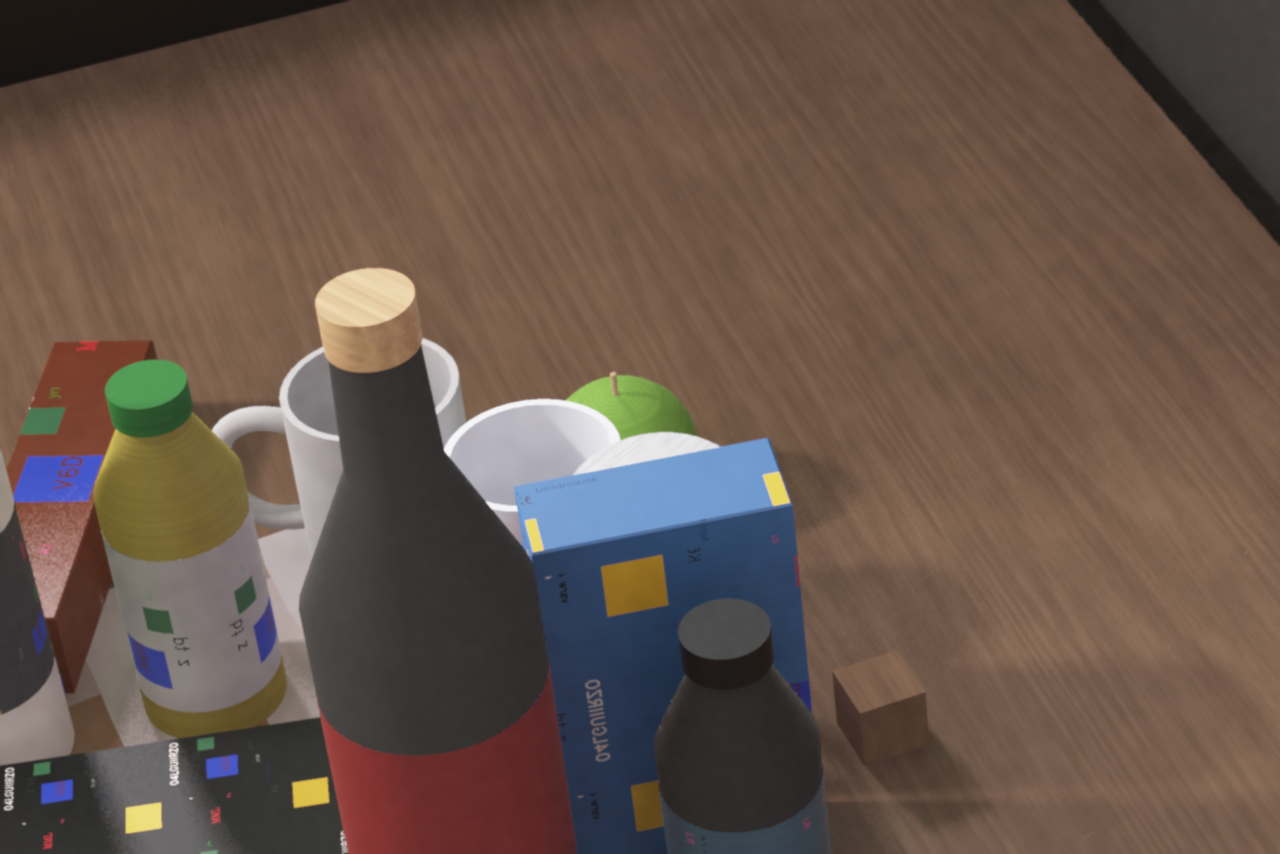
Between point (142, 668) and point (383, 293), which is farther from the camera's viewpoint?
point (142, 668)

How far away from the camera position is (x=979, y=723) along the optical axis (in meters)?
1.348

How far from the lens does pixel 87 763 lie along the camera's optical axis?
1332 mm

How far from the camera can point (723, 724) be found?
116.3cm

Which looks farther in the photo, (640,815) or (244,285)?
(244,285)

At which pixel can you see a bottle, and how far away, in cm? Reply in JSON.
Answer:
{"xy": [185, 560], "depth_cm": 132.8}

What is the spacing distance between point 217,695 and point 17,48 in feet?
1.702

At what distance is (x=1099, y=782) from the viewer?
51.83 inches

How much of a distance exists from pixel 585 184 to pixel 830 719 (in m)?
0.390

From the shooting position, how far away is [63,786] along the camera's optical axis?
1323mm

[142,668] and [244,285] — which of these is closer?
[142,668]

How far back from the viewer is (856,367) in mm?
1532

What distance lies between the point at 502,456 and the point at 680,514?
209mm

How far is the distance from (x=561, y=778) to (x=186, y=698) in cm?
23.2

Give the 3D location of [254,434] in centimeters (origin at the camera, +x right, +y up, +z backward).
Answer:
(-16.4, -0.3, -153.6)

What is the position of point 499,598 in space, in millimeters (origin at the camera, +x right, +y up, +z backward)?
(-44, -54, -1126)

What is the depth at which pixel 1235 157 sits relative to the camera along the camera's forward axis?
1.660 meters

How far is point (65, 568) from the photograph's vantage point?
141.1 cm
